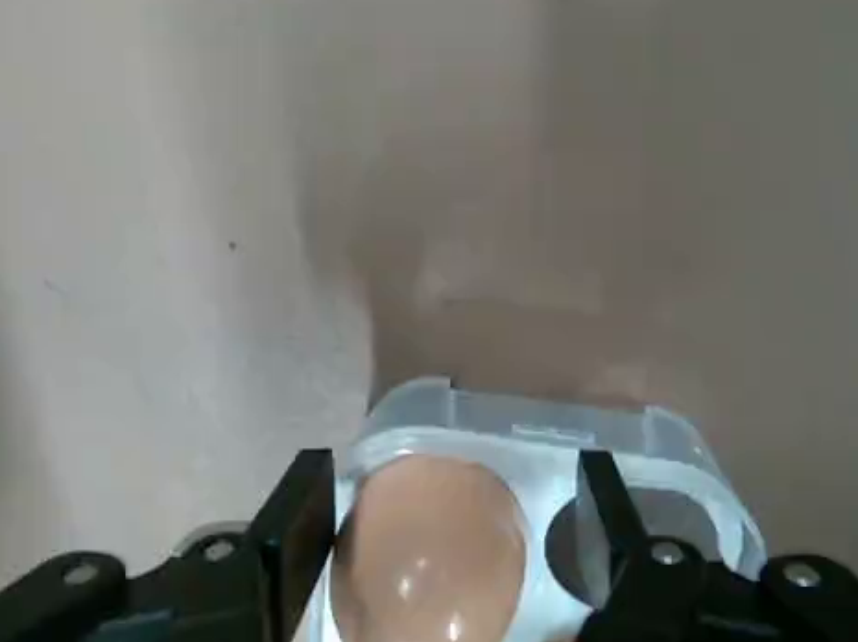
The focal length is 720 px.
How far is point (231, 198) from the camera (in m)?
0.183
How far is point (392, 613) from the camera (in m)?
0.133
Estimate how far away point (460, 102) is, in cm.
17.5
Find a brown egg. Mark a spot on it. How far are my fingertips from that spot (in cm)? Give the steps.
Where the fingertips would meet: at (459, 482), depth ≈ 15.6 cm
Brown egg: at (432, 545), depth ≈ 13.5 cm
Forward = object depth − fingertip depth = 13.5 − 15.6 = -2.1 cm
Right of the fingertips ≈ -0.4 cm
Down from the fingertips ≈ 0.5 cm
Total distance = √(forward² + right² + down²) = √((-2.1)² + (-0.4)² + 0.5²) = 2.2 cm
